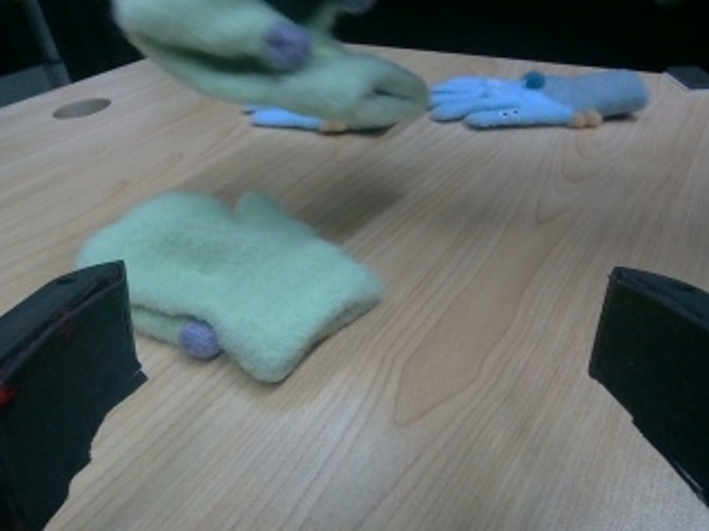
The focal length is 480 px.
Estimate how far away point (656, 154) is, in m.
0.267
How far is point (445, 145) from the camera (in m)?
0.297
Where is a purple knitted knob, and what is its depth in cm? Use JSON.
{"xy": [198, 341], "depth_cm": 16.7}
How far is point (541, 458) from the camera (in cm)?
13.4
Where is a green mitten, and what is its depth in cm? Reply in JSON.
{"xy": [243, 287], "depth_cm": 17.7}
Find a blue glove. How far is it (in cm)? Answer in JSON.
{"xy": [534, 101], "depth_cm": 31.4}
